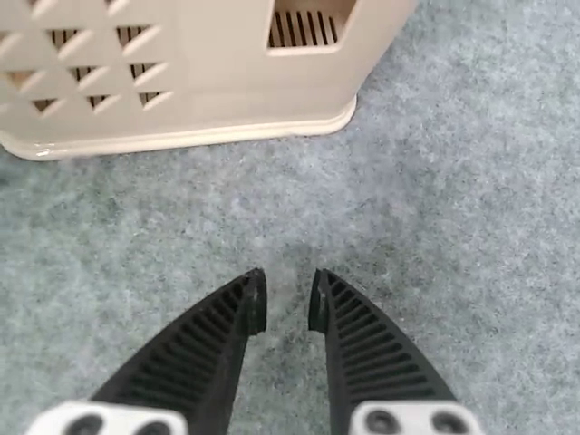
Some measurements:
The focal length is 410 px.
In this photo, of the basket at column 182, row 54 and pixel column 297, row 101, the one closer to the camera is the basket at column 182, row 54.
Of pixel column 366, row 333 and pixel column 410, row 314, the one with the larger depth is pixel column 410, row 314.
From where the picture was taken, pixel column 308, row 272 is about 16 centimeters away.
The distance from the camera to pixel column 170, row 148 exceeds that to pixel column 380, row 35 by 4 centimeters.
